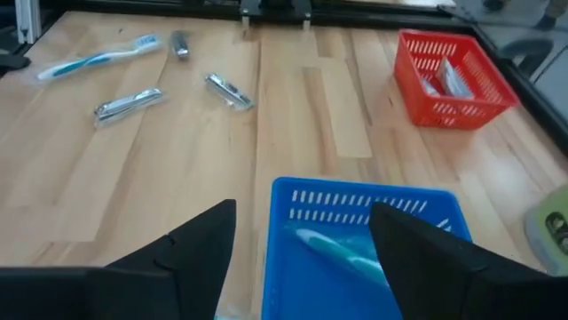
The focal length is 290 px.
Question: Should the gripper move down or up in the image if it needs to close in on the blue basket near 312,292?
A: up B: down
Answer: B: down

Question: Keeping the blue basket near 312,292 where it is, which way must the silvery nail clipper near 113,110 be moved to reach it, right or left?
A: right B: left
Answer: A: right

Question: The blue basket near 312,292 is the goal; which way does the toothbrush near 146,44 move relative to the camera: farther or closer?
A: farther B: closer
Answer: B: closer

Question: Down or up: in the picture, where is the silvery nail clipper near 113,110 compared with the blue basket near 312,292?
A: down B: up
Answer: B: up

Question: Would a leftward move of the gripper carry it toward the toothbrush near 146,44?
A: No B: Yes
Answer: B: Yes

